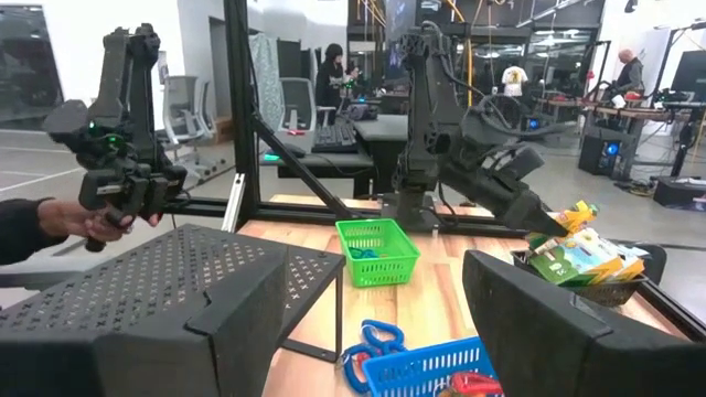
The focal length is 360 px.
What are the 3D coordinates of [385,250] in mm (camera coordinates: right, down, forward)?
(66, 95, 677)

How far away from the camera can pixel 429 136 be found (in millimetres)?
580

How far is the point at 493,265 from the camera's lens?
0.091 m

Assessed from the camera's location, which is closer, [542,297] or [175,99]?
[542,297]

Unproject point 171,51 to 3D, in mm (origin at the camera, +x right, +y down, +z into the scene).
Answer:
(-2115, -1768, 4208)

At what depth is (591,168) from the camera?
447.2 centimetres

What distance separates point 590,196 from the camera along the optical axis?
366.8cm

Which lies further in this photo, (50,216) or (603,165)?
(603,165)

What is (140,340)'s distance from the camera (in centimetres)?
4.2

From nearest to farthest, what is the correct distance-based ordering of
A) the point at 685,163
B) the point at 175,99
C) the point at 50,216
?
1. the point at 50,216
2. the point at 175,99
3. the point at 685,163

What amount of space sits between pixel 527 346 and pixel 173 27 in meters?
5.038

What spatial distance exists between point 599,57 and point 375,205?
4992 millimetres

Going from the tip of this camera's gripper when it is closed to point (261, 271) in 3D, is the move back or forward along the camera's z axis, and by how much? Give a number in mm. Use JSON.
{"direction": "back", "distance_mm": 24}

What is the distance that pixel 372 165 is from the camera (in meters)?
1.112

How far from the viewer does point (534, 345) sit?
0.237 ft

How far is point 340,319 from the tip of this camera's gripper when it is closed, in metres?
0.311

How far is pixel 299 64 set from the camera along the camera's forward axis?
483.2 centimetres

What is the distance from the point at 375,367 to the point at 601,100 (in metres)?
5.273

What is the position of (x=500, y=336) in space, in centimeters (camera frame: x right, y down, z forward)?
(3.6, 3.3, 8.5)

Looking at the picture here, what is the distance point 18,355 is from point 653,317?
69.3cm

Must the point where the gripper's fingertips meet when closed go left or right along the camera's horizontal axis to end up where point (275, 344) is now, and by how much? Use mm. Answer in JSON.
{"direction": "left", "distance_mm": 30}

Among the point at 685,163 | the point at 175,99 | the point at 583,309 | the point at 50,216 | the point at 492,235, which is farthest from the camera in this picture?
the point at 685,163

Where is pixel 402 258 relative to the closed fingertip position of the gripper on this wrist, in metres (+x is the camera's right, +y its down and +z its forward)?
(0.069, 0.071, 0.444)

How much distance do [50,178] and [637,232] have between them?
5302mm

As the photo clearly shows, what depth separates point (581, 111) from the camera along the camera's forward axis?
461.3 cm

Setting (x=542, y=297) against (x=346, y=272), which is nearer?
(x=542, y=297)

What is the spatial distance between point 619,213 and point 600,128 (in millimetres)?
1632
